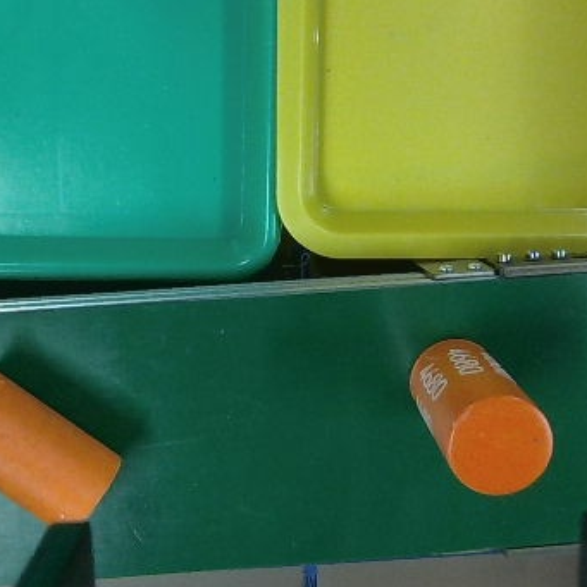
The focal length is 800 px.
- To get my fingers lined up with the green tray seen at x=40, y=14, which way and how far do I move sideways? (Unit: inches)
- 5.6 inches to the left.
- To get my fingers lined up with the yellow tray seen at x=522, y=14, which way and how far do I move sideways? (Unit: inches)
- 5.1 inches to the right.
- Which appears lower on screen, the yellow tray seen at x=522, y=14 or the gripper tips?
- The gripper tips.
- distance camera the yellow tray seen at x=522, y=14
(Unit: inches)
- Approx. 17.9 inches.
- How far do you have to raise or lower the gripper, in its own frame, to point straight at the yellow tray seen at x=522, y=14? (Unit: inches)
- 6.1 inches up.
